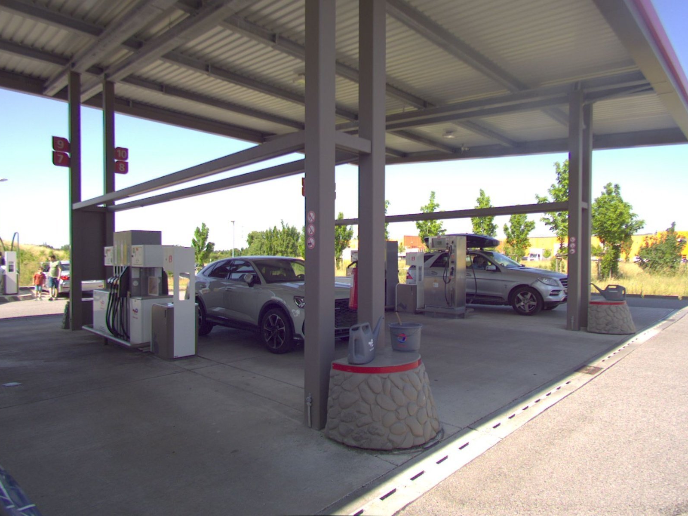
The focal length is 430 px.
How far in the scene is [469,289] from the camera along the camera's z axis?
1177cm

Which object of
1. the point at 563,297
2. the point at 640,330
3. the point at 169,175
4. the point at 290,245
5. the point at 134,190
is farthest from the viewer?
the point at 290,245

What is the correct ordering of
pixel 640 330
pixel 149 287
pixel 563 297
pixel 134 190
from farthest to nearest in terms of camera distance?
pixel 563 297 → pixel 640 330 → pixel 149 287 → pixel 134 190

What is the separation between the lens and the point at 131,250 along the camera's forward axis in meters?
7.06

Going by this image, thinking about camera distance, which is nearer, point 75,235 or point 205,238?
point 75,235

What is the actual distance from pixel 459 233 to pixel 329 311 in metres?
7.78

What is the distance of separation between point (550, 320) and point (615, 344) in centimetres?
278

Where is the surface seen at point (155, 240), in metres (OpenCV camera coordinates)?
(-3.29, -0.29, 7.41)

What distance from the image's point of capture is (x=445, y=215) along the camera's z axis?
35.0 feet

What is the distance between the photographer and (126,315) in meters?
7.24

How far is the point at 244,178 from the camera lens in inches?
223

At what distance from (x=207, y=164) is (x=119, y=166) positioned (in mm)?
6092

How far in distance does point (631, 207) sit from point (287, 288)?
28.0 metres

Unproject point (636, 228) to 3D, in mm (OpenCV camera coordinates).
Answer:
(17928, -1729, 26874)

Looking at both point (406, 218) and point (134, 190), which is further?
point (406, 218)

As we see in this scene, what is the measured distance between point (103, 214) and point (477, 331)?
859 centimetres

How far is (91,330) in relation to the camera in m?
8.37

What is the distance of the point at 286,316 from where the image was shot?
6.48 meters

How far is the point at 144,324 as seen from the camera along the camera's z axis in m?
6.80

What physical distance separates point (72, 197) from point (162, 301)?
4.12m

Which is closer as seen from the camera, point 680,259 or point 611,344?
point 611,344

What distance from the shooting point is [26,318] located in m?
11.6

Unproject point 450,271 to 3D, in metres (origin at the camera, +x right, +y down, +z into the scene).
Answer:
(3.11, 0.37, 12.63)
